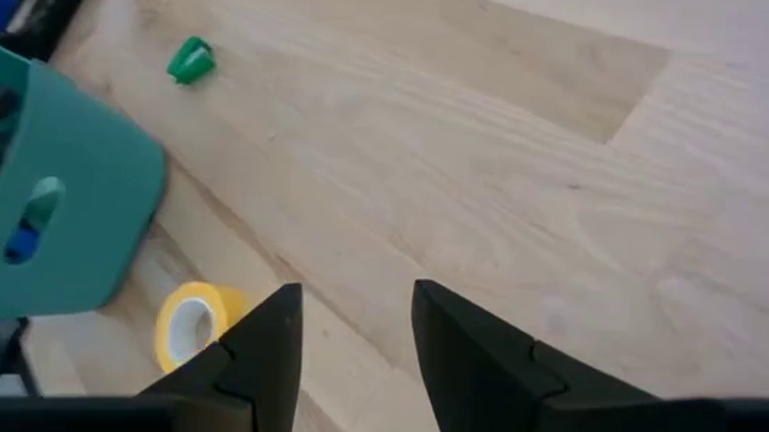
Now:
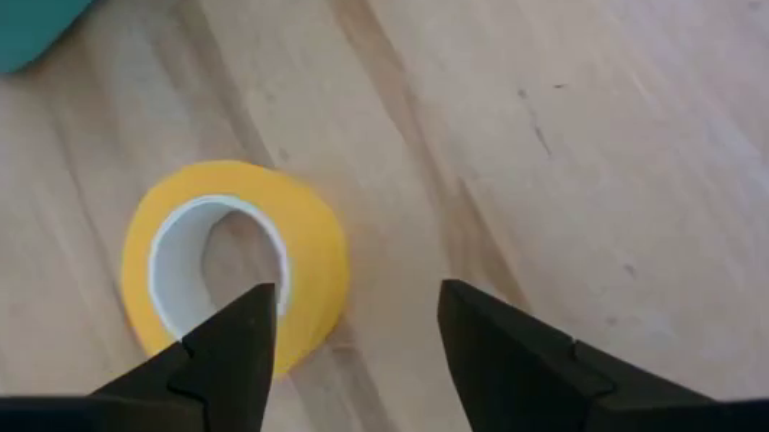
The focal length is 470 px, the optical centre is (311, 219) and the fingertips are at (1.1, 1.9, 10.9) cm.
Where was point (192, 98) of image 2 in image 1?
[177, 275]
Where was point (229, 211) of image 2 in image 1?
[202, 311]
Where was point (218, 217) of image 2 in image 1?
[199, 315]
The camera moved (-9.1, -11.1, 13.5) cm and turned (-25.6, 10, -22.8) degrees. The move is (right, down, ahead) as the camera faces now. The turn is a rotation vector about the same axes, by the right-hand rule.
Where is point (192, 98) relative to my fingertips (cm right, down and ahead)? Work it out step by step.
Match in image 1: (177, 275)
Lens distortion: small
With the camera's turn undone = (177, 275) rotated by (25.6, -10, 22.8) degrees = (101, -25)
Parallax in y = -25 - 98 = -123 px
Pixels from centre = -25 - 219 = -244 px
Depth = (focal length * move down - pixels from centre * move ahead) / parallax = (470 * (-11.1) - (-244) * 13.5) / (-123) = (-5217 - (-3294)) / (-123) = -1923 / (-123) = 15.6 cm
Right of the camera = (x - centre x) * depth / focal length = (192 - 311) * 15.6 / 470 = -3.9 cm
Down from the camera = (y - centre y) * depth / focal length = (98 - 219) * 15.6 / 470 = -4.0 cm
From the fingertips = (right, down, depth) - fingertips = (-3.9, -4.0, 15.6) - (1.1, 1.9, 10.9) = (-5.0, -5.9, 4.7) cm
Would closing now pinch that exact spot? no
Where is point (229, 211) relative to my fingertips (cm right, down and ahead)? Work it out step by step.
Match in image 1: (202, 311)
Lens distortion: small
With the camera's turn undone = (202, 311) rotated by (25.6, -10, 22.8) degrees = (120, 28)
Parallax in y = 28 - 211 = -183 px
Pixels from centre = 28 - 219 = -191 px
Depth = (focal length * move down - pixels from centre * move ahead) / parallax = (470 * (-11.1) - (-191) * 13.5) / (-183) = (-5217 - (-2578.5)) / (-183) = -2638.5 / (-183) = 14.4 cm
Right of the camera = (x - centre x) * depth / focal length = (229 - 311) * 14.4 / 470 = -2.5 cm
Down from the camera = (y - centre y) * depth / focal length = (211 - 219) * 14.4 / 470 = -0.2 cm
From the fingertips = (right, down, depth) - fingertips = (-2.5, -0.2, 14.4) - (1.1, 1.9, 10.9) = (-3.6, -2.1, 3.5) cm
Would closing now pinch that exact spot? no
